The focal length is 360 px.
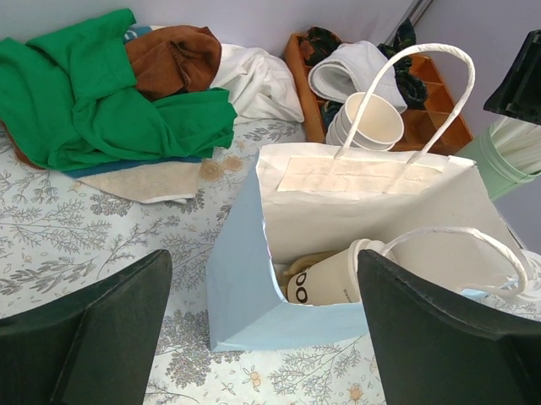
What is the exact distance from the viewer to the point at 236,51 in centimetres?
64.1

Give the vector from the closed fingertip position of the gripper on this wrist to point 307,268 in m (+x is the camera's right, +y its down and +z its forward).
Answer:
(0.051, 0.069, 0.339)

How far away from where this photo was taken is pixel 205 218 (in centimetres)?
52.1

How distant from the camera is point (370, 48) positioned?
68.4cm

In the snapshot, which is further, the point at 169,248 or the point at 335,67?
the point at 335,67

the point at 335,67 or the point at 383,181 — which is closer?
the point at 383,181

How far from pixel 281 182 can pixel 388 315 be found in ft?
0.672

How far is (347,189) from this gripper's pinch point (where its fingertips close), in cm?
20.6

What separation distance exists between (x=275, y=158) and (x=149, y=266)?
17.4cm

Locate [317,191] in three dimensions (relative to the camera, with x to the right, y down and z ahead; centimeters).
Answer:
(4.3, -1.0, 33.3)

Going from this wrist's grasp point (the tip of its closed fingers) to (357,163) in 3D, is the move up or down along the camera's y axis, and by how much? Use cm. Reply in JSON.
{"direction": "up", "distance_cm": 5.4}

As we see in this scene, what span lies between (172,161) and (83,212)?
133 mm

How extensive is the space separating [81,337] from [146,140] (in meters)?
0.411

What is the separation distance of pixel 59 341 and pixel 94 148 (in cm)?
43.6

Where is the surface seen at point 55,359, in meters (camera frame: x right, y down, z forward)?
(-0.041, 0.030, 0.068)

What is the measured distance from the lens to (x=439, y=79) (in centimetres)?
79.8

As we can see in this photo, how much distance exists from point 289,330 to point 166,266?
19.7 cm

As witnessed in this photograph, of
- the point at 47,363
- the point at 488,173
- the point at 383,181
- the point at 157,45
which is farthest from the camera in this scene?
the point at 488,173

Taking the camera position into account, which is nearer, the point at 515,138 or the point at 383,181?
the point at 383,181

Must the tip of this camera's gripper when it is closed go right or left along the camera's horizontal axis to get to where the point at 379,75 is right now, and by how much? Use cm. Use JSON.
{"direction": "right", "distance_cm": 8.2}

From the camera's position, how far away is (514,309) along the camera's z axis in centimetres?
61.0

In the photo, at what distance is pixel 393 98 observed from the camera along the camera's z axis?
641 millimetres

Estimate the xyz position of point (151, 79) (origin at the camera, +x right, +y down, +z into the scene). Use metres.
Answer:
(-0.151, -0.156, 0.462)

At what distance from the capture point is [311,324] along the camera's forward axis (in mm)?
290

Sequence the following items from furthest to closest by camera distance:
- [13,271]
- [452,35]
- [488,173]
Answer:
[452,35] > [488,173] > [13,271]

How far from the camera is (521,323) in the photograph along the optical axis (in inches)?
2.76

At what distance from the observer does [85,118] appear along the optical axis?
1.414 feet
